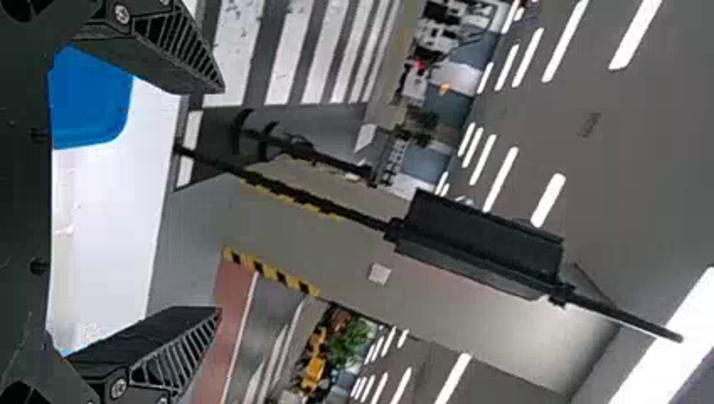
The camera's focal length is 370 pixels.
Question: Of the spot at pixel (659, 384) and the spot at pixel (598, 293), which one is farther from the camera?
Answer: The spot at pixel (598, 293)

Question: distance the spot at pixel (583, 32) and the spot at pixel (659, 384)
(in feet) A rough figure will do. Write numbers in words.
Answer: Sixteen feet

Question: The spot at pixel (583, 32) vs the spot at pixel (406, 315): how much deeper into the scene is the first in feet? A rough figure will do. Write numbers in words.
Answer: Eight feet

